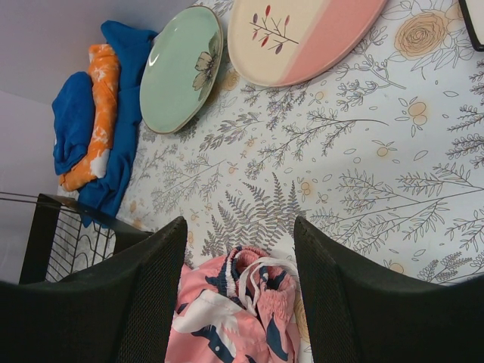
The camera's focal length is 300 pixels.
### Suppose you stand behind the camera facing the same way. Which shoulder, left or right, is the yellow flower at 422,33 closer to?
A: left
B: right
B

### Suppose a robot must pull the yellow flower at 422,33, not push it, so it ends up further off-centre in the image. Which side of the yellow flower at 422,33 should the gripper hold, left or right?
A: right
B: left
A

